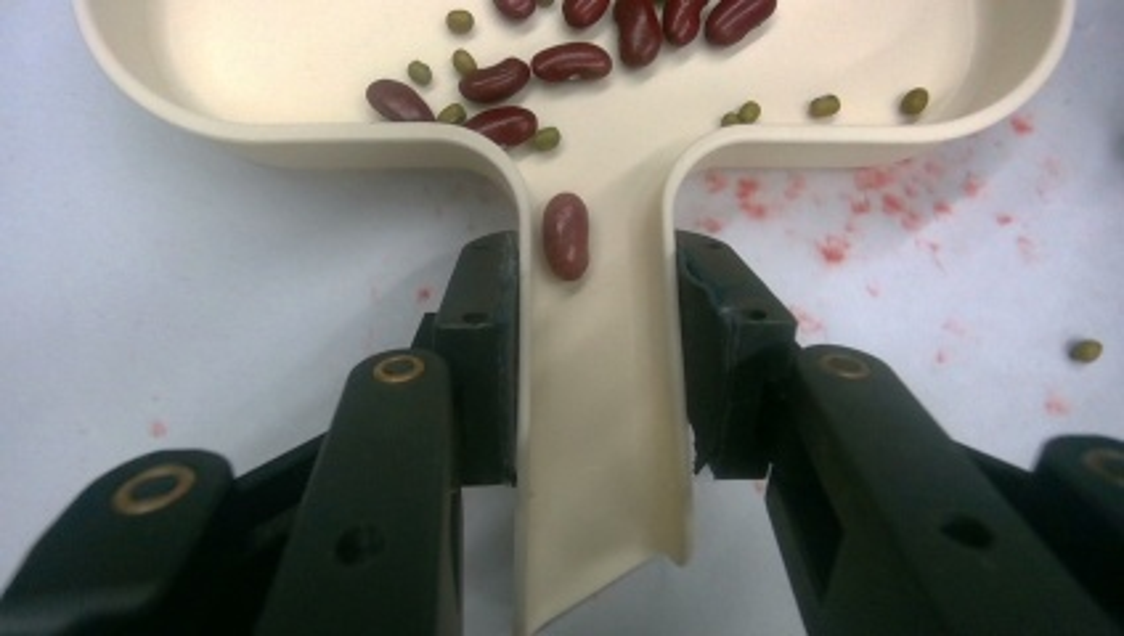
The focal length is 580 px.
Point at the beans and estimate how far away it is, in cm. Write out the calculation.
Position in the image: (550, 67)
Edges: (531, 62), (611, 62)
Span in pixels = 611 - 531 = 80 px
True span ≈ 1.5 cm
Distance = focal length · true span / span in pixels = 580 · 1.5 / 80 = 10.9 cm
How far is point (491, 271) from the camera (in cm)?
8.2
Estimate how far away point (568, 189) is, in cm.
10.6
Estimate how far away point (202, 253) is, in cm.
11.5
